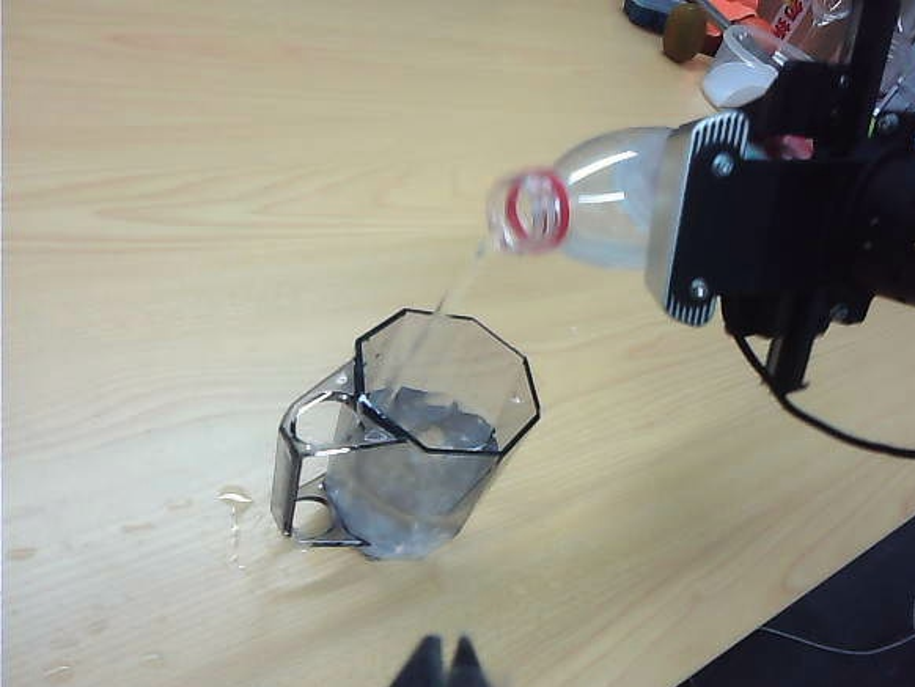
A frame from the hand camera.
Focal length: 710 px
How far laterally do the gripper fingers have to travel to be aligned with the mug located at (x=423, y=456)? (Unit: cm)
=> left by 2.7
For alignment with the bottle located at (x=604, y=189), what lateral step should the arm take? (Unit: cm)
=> right by 4.3
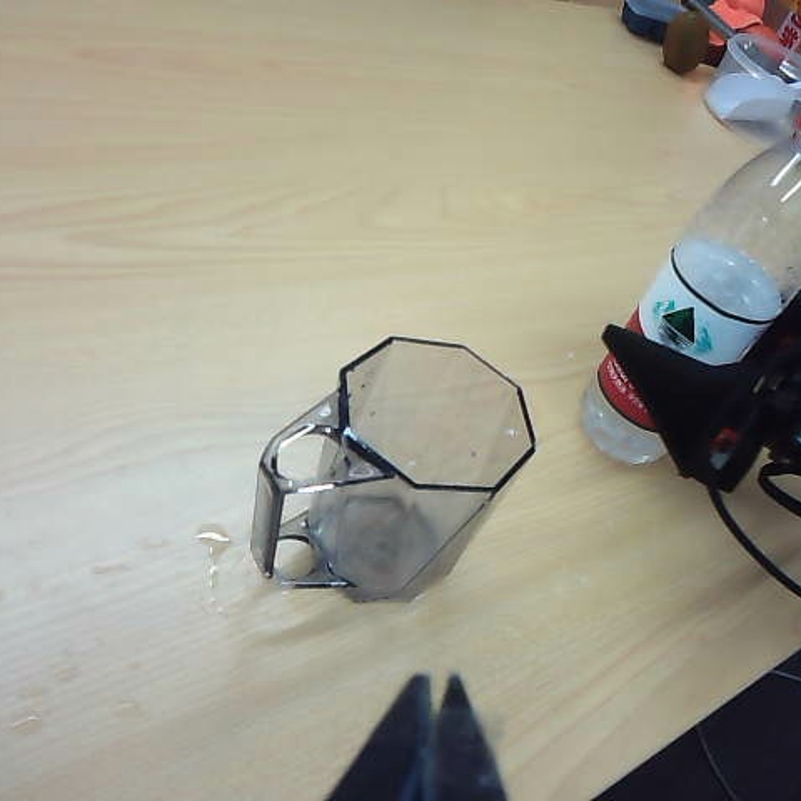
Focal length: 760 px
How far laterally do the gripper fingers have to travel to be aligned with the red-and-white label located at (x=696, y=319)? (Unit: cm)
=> right by 10.1
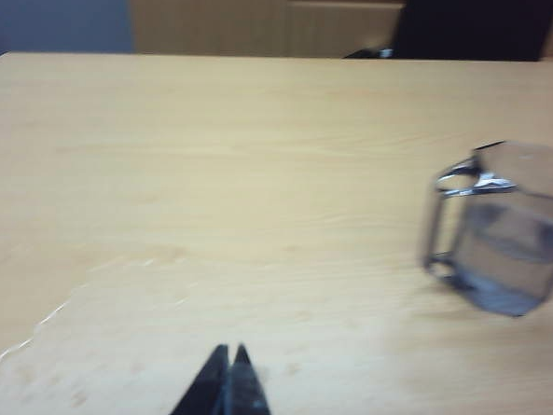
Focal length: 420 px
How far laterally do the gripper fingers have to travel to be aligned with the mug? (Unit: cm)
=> right by 15.1
